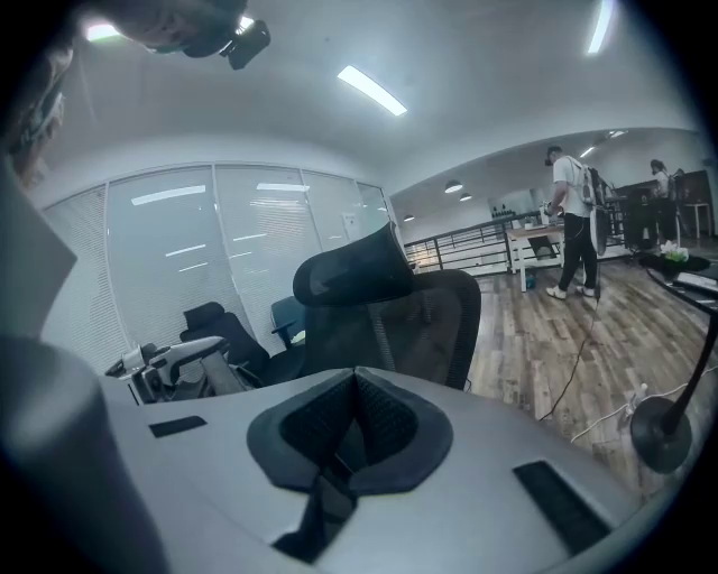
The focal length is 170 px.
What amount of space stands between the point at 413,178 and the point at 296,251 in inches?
107.08

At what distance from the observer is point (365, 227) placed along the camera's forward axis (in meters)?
2.755

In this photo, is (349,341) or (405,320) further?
(349,341)

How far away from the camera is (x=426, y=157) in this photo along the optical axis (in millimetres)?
2660

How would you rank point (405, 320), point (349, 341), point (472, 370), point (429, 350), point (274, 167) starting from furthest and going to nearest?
point (274, 167) → point (472, 370) → point (349, 341) → point (405, 320) → point (429, 350)

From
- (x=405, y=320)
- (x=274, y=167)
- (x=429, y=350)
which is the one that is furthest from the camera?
(x=274, y=167)

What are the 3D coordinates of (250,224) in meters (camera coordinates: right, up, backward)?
(-1.083, 0.596, -1.501)

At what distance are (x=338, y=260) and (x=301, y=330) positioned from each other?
1.331m

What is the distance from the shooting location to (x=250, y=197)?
1.510m

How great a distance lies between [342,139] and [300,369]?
3167mm

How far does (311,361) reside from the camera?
20.62 inches

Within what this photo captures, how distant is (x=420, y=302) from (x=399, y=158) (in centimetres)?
372.7

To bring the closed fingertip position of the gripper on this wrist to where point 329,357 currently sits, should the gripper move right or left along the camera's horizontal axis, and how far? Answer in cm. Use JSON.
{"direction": "left", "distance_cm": 7.7}

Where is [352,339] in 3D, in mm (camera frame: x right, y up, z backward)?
(-13, -145, -429)

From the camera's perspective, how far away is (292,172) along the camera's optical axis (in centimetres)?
188.8

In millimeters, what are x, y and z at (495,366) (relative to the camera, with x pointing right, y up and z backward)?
(1000, -602, -964)

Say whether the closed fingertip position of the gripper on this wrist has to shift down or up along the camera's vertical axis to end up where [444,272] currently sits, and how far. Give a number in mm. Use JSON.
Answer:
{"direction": "up", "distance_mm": 75}

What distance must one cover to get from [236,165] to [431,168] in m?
3.142

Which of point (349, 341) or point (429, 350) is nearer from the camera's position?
point (429, 350)

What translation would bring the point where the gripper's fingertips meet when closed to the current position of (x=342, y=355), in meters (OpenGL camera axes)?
(-0.034, -0.145, -0.334)

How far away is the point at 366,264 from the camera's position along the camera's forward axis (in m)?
0.348

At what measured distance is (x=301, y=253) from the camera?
1875mm

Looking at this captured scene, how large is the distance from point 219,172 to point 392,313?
2131 millimetres

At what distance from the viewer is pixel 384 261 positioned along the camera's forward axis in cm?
31.3

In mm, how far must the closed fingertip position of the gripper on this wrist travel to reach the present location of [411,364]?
266

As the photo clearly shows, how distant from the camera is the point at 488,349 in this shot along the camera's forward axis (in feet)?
3.790

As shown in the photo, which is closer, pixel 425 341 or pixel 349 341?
pixel 425 341
